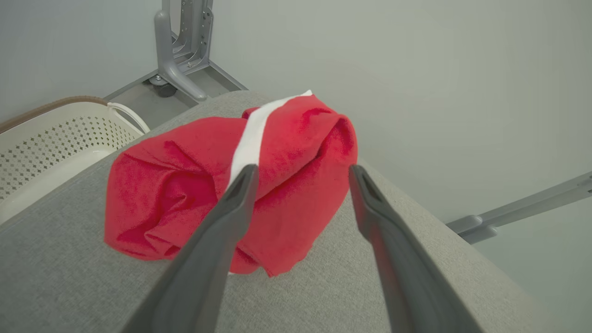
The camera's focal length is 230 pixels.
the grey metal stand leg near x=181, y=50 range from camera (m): 0.70
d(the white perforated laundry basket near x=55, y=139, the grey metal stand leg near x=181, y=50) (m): 0.42
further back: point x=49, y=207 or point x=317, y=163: point x=49, y=207
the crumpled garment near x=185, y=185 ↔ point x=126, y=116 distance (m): 0.51
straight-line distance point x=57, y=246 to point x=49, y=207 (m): 0.04
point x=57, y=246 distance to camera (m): 0.17
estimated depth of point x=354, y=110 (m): 0.62
